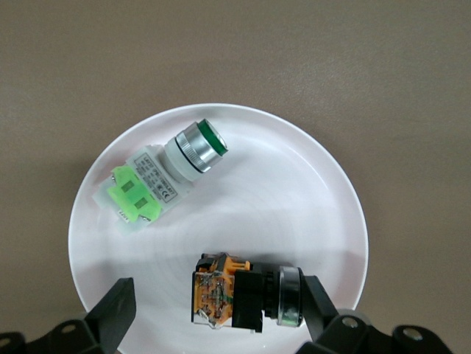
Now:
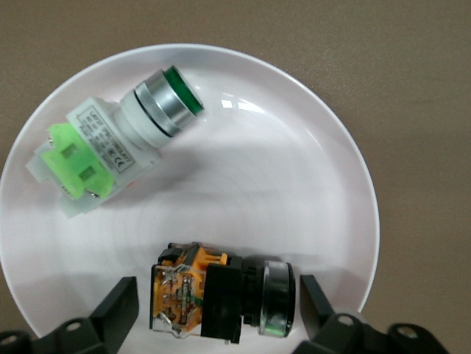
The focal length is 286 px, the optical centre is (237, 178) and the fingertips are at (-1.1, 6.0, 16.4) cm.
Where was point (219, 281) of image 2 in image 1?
[244, 283]
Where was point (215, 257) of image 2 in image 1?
[240, 264]
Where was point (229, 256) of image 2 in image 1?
[251, 263]
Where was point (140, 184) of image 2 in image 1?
[176, 208]
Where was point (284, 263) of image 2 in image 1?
[295, 268]
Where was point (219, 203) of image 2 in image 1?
[239, 220]
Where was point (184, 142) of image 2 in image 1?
[212, 175]
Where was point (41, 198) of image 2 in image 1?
[100, 220]
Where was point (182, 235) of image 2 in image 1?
[210, 247]
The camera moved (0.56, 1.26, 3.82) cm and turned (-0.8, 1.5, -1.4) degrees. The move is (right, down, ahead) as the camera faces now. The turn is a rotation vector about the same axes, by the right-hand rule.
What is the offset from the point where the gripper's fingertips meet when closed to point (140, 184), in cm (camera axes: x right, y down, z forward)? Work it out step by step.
In image 1: (176, 208)
Lens distortion: small
With the camera's turn undone = (176, 208) rotated by (0.8, -1.5, 1.4) degrees = (168, 203)
Shift in x = 168 − 140 = 28 px
Pixels from centre = 168 − 237 = -69 px
Depth = (focal length × move right − pixels from centre × move ahead) / shift = (286 × 0.56 − (-69) × 3.82) / 28 = (160.16 − (-263.58)) / 28 = 423.74 / 28 = 15.1 cm
Right of the camera = (x − centre x) × depth / focal length = (140 − 237) × 15.1 / 286 = -5.1 cm
Down from the camera = (y − centre y) × depth / focal length = (184 − 178) × 15.1 / 286 = 0.3 cm
From the fingertips = (right, down, depth) − fingertips = (-5.1, 0.3, 15.1) − (-1.1, 6.0, 16.4) = (-4.0, -5.7, -1.3) cm
Would closing now pinch that exact spot? no
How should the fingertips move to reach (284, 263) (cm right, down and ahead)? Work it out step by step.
In image 1: (295, 268)
Lens distortion: small
With the camera's turn undone = (295, 268) rotated by (0.8, -1.5, 1.4) degrees = (285, 264)
Shift in x = 285 − 284 = 1 px, too small to triangulate
Estimated depth ≈ 14.5 cm
Right of the camera = (x − centre x) × depth / focal length = (284 − 237) × 14.5 / 286 = 2.4 cm
Down from the camera = (y − centre y) × depth / focal length = (263 − 178) × 14.5 / 286 = 4.3 cm
From the fingertips = (right, down, depth) − fingertips = (2.4, 4.3, 14.5) − (-1.1, 6.0, 16.4) = (3.5, -1.7, -1.9) cm
Would closing now pinch that exact spot? maybe
